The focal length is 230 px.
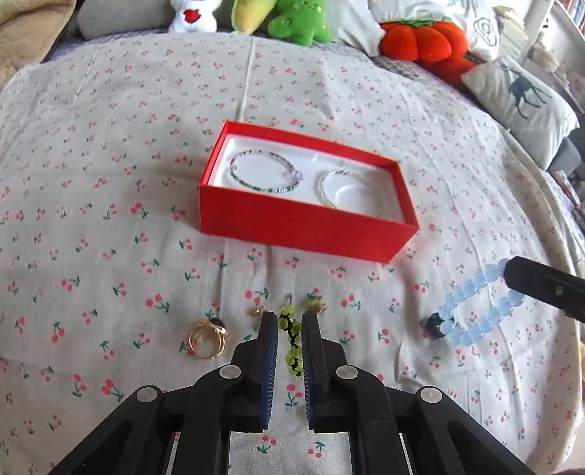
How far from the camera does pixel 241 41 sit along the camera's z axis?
0.39m

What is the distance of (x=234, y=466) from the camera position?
125 millimetres

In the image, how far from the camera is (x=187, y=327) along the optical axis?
176 mm

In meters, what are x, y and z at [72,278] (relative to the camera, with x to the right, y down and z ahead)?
(-0.181, 0.027, 0.164)

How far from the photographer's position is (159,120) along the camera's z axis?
0.28 meters

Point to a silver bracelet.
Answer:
(348,188)

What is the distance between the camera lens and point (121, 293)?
0.17m

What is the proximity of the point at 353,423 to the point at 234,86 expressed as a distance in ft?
1.41

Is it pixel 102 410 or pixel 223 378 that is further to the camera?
pixel 102 410

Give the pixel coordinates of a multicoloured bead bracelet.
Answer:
[265, 175]

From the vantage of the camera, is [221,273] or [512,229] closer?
[221,273]

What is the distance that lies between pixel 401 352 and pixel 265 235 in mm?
151

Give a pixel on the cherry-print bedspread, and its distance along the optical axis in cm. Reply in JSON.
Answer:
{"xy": [110, 182], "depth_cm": 21.9}

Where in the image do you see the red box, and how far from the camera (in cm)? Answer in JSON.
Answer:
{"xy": [303, 223], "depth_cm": 20.7}

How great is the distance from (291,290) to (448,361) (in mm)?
158

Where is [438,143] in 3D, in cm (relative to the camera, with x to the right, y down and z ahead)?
(27.3, -19.2, 42.4)

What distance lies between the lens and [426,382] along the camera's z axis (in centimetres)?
18.3

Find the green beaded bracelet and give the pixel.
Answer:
(291, 341)

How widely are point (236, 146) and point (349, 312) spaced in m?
0.18

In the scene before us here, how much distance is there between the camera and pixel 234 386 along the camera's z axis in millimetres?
74

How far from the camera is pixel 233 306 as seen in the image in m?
0.20

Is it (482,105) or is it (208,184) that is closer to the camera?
(208,184)

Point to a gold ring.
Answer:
(206,341)
